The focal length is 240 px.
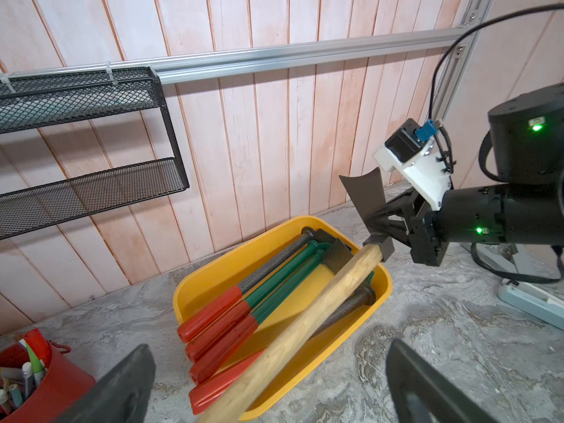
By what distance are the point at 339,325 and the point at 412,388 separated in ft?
1.231

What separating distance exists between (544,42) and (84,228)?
97.1 cm

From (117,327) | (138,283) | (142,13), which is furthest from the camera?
(138,283)

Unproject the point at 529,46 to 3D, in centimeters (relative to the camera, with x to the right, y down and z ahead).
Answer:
(52.3, -32.8, 54.0)

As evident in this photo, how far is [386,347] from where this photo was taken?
0.408 m

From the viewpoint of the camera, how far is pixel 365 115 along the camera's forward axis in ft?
2.021

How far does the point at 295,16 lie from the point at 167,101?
0.265 m

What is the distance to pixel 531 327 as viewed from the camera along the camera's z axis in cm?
43.8

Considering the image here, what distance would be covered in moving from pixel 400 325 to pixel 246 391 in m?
0.340

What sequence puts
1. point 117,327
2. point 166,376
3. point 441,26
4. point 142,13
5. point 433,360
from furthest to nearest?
point 441,26 > point 117,327 > point 433,360 > point 166,376 > point 142,13

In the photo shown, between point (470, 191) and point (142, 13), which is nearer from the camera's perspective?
point (470, 191)

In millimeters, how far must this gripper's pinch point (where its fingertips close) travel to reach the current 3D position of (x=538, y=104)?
247

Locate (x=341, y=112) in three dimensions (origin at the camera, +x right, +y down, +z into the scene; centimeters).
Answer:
(13.9, -22.0, 57.9)

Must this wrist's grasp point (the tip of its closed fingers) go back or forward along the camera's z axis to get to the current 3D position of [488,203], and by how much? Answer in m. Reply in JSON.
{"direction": "forward", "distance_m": 0.143}

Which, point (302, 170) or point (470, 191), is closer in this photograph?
point (470, 191)

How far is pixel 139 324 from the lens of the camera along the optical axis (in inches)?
17.00

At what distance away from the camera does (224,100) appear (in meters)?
0.437

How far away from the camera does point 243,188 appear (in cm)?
54.7

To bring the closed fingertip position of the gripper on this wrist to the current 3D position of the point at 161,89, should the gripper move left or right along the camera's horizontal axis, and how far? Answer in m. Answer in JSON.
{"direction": "left", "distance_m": 0.125}

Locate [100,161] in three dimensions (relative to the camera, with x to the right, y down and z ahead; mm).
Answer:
(-307, -79, 384)

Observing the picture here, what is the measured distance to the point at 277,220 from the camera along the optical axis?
0.646 m

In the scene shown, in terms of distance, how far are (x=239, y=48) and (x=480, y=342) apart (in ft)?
2.039

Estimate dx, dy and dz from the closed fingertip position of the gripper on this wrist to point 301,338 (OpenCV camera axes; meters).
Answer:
(0.024, 0.070, 0.148)

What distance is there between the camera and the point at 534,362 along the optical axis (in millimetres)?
396

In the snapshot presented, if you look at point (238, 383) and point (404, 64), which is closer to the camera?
point (238, 383)

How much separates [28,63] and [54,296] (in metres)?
0.396

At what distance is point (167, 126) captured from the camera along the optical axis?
275 mm
